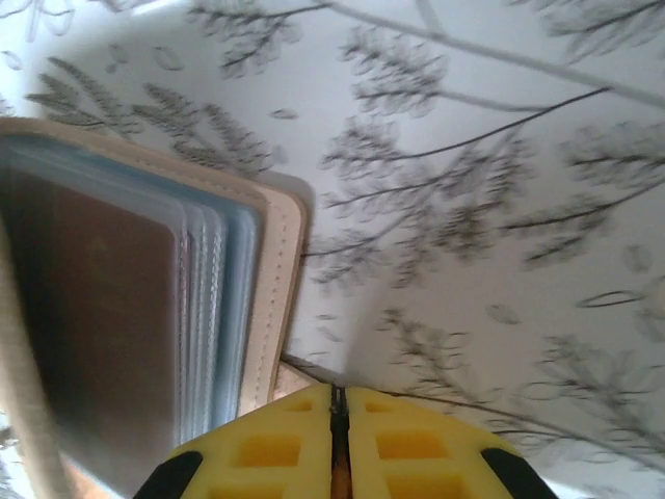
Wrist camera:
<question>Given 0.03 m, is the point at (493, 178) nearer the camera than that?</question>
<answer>no</answer>
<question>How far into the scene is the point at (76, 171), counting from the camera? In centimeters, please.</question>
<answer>9.5 cm</answer>
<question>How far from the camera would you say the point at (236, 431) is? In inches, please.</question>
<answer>2.7 in</answer>
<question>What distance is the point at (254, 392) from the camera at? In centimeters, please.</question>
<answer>10.2 cm</answer>
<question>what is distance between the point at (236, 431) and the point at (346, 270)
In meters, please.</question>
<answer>0.037 m</answer>
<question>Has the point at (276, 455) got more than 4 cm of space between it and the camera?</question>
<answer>yes</answer>
